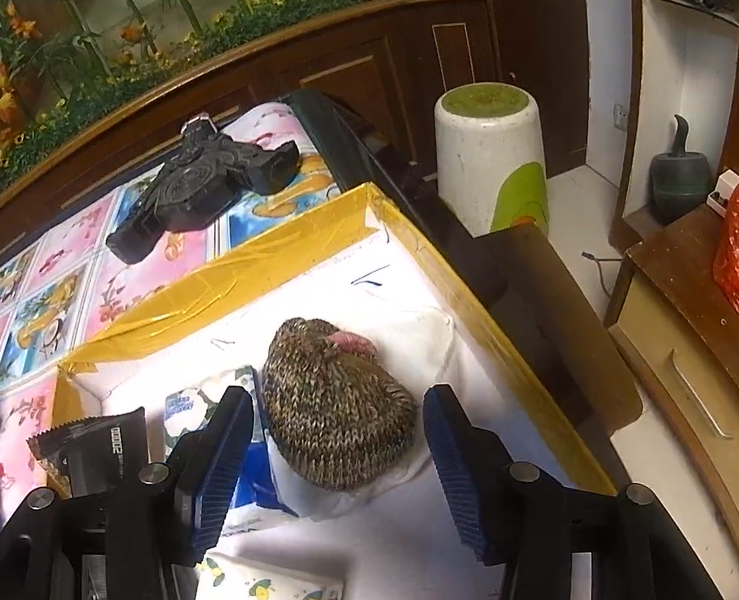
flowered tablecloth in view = Yes
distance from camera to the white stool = 88.6 cm
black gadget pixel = (200, 182)
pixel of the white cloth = (418, 331)
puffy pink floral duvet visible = No
